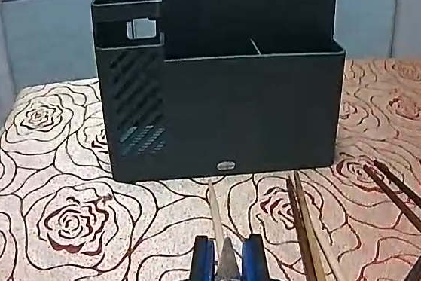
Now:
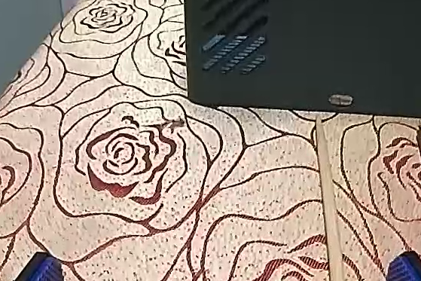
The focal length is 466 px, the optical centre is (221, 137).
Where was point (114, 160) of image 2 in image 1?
[65, 228]
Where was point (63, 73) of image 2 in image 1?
[15, 168]
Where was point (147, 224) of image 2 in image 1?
[96, 268]
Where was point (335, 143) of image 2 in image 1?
[223, 198]
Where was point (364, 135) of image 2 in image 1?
[245, 189]
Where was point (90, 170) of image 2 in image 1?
[50, 237]
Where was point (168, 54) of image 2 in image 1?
[93, 146]
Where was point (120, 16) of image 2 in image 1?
[51, 117]
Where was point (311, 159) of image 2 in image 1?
[206, 211]
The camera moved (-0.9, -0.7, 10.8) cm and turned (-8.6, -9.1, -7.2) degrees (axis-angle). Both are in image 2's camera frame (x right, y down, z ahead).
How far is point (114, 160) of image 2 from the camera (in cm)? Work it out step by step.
In image 1: (65, 228)
Lens distortion: too large to triangulate
Depth by eye: about 26.7 cm
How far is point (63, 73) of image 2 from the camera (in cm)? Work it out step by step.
In image 1: (15, 168)
Lens distortion: too large to triangulate
Depth by eye: about 35.4 cm
